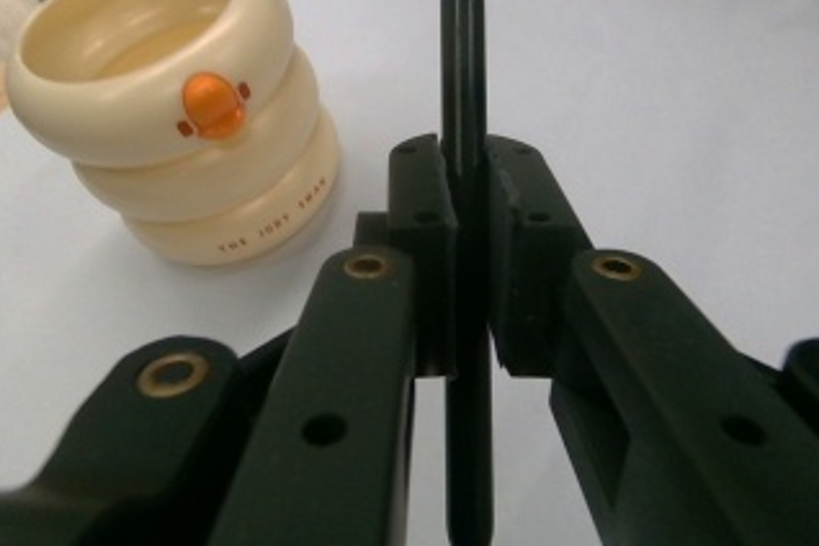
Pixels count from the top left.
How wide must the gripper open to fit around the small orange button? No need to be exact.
roughly 2 cm
